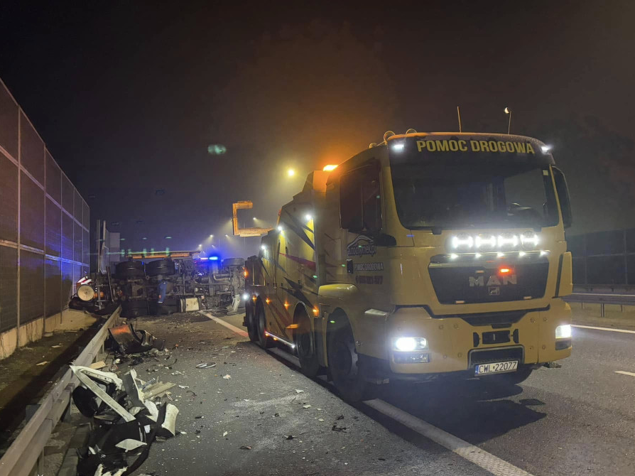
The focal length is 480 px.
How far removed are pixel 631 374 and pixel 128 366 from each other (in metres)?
8.77

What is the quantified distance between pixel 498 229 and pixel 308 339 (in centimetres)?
367

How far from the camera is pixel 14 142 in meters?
11.0

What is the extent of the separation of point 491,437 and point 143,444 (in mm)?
3414

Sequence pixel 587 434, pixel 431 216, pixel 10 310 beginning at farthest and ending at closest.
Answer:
pixel 10 310, pixel 431 216, pixel 587 434

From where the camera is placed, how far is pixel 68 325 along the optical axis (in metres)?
17.6

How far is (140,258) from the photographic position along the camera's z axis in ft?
96.7

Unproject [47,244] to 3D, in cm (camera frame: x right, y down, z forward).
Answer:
(-831, 21, 1490)

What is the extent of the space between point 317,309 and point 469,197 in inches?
109

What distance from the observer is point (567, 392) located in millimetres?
6273

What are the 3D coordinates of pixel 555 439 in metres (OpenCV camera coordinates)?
(2.29, 1.94, 4.65)

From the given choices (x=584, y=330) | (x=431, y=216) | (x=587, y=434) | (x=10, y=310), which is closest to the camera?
(x=587, y=434)

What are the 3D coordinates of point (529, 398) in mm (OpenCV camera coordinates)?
(2686, 2029, 6122)

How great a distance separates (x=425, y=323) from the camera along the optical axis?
5251 mm

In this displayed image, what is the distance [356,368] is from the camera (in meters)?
6.13

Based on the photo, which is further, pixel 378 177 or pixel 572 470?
pixel 378 177

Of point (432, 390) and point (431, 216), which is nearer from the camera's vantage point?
point (431, 216)

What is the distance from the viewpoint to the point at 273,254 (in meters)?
10.0

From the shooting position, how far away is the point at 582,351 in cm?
916

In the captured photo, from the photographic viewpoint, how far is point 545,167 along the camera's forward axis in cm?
610

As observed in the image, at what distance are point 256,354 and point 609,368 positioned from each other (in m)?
6.58

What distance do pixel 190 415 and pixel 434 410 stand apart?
3.00 metres

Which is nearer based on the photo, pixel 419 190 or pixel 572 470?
pixel 572 470
